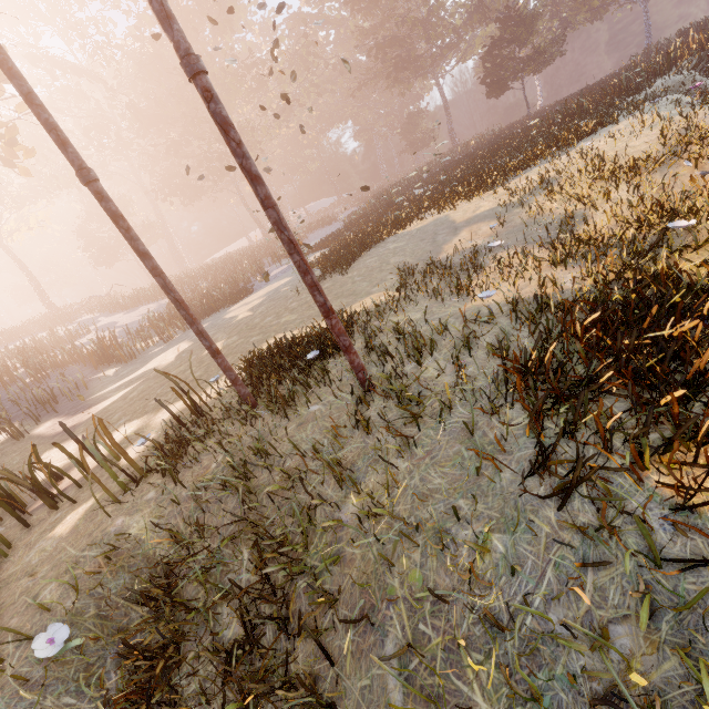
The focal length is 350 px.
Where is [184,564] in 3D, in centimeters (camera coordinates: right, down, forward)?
(-175, 216, 365)

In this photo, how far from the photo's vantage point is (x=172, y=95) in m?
39.1

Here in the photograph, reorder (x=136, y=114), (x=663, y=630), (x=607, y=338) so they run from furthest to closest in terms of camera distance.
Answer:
(x=136, y=114)
(x=607, y=338)
(x=663, y=630)

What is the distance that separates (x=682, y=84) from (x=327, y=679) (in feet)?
76.8

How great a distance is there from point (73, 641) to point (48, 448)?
29.4 feet

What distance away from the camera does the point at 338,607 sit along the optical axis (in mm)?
2914

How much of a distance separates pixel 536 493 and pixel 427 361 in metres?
2.21

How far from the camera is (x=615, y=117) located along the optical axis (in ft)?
39.0

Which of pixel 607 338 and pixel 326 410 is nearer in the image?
pixel 607 338

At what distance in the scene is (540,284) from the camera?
16.8 ft

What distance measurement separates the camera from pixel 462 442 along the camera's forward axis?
3305 mm

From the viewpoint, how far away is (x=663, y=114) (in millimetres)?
9766

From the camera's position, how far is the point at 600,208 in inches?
297

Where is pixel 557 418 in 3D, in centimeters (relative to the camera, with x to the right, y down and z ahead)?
(173, 54, 302)

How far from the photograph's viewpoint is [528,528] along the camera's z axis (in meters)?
2.45

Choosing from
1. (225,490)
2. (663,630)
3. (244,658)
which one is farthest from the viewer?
(225,490)

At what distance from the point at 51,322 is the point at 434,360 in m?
43.0

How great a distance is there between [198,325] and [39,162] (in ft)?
147

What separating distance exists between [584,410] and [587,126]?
1427 centimetres

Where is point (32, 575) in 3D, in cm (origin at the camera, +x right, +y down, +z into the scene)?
(-422, 290, 465)

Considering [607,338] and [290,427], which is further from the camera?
[290,427]

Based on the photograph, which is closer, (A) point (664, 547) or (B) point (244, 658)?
(A) point (664, 547)

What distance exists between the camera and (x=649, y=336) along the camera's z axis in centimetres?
334
